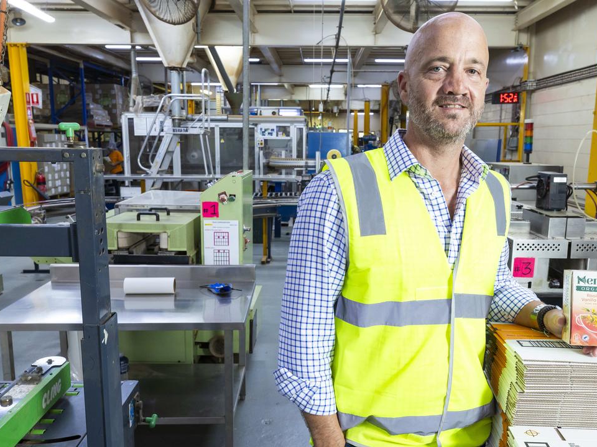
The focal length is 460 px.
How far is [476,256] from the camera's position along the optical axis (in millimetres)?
1058

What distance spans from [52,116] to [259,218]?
265 inches

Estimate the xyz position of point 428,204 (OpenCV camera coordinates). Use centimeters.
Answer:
(30, -4, 107)

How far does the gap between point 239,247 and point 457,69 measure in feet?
5.83

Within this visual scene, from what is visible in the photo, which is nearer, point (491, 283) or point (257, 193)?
point (491, 283)

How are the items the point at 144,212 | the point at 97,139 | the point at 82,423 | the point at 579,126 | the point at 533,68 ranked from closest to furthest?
the point at 82,423 → the point at 144,212 → the point at 579,126 → the point at 533,68 → the point at 97,139

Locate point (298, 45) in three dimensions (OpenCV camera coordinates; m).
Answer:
(0.01, -2.59, 6.75)

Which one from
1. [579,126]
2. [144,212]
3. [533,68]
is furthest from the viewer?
[533,68]

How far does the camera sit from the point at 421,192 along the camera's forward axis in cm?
107

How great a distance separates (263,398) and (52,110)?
9040 mm

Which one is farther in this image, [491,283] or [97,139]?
[97,139]

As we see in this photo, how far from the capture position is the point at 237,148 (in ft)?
22.7

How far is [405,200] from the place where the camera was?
103 centimetres

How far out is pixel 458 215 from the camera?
3.55ft

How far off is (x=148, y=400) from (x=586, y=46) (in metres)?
5.51

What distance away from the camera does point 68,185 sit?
28.5 ft

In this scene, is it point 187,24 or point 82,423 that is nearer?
point 82,423

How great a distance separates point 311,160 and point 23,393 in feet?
16.2

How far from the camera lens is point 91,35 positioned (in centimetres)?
673

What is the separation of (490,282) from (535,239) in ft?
4.50

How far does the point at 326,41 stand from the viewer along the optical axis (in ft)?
21.8

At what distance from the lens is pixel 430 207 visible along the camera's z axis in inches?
42.0

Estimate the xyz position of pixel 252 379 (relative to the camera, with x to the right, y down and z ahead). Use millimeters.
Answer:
(-282, 973, 2905)
